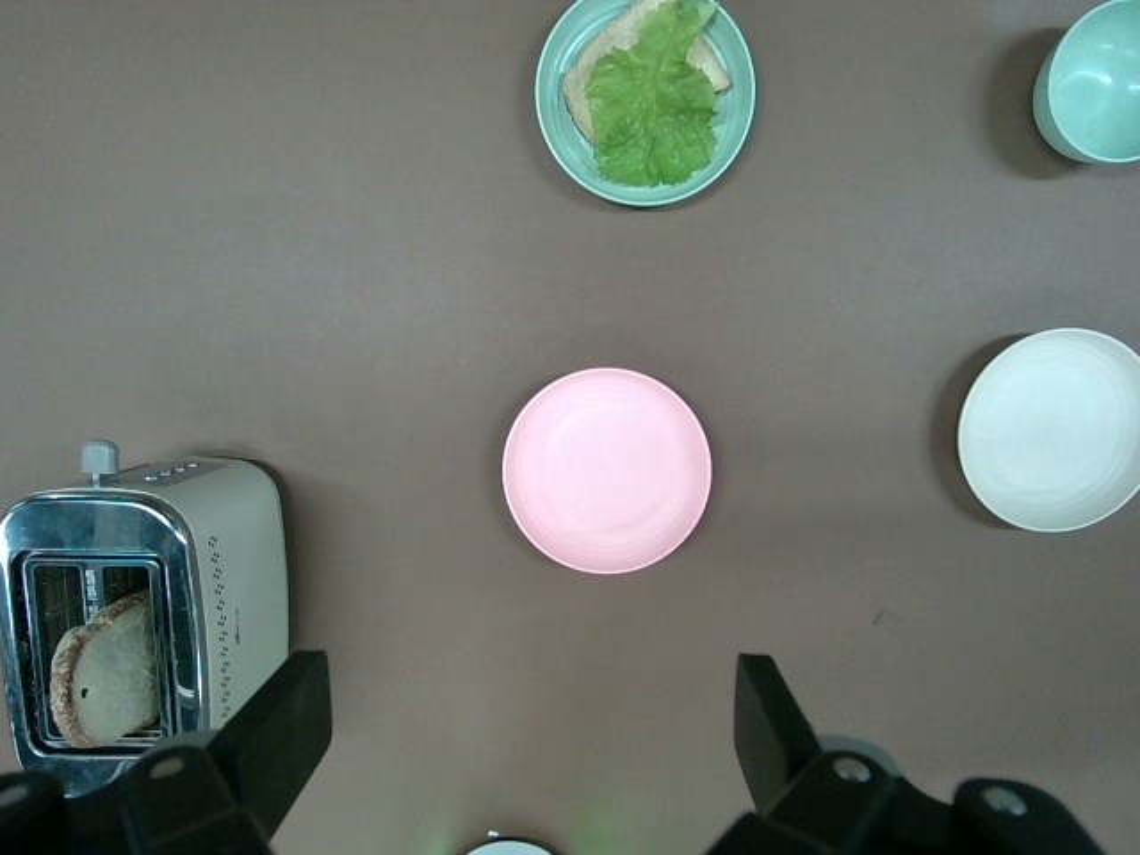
The z-distance from the camera to the pink plate at (608, 471) is 27 inches.
The distance of the pink plate at (608, 471) from the beige plate at (1051, 430) is about 17 inches.
The real width of the pink plate at (608, 471) is roughly 8 inches.
Looking through the camera, the beige plate at (1051, 430) is about 26 inches away.
